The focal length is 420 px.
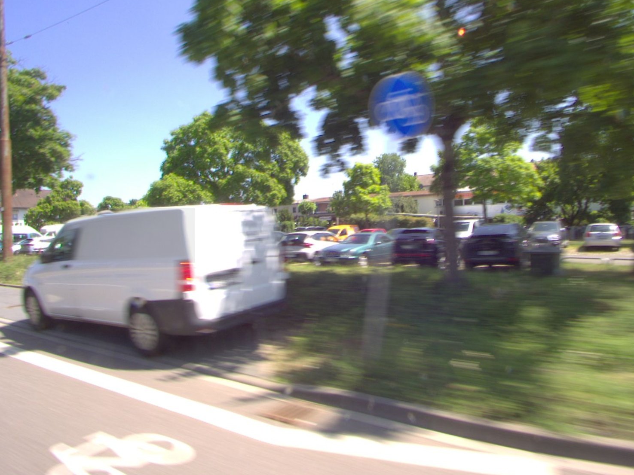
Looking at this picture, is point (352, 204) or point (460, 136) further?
point (352, 204)

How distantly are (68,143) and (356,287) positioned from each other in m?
16.7

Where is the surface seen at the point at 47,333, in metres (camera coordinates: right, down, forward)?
(-4.45, 1.54, 7.40)

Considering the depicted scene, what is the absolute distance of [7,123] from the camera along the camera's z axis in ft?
53.0

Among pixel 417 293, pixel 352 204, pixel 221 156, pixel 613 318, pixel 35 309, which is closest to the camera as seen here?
pixel 613 318

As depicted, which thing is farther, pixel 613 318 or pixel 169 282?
pixel 169 282

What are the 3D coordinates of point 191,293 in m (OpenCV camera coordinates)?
(-1.49, 0.65, 5.20)

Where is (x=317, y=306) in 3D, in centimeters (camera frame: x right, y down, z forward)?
(2, 107, 687)

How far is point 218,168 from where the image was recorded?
45244mm

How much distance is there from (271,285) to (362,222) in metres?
35.4

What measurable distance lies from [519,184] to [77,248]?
26909 mm

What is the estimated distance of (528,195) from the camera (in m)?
27.1

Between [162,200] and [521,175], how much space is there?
30.6m

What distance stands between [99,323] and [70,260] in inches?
43.1

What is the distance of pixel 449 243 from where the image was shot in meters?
6.50

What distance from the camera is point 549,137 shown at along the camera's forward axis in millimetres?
12614

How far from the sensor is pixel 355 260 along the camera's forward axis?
1471 centimetres

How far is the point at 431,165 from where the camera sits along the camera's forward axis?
101 feet

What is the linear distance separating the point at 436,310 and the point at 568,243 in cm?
2480

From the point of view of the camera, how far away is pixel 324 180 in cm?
944

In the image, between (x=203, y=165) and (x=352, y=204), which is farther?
(x=203, y=165)

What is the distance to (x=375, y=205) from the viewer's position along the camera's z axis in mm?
33836

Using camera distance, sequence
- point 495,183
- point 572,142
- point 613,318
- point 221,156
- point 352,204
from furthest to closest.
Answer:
point 221,156
point 352,204
point 495,183
point 572,142
point 613,318
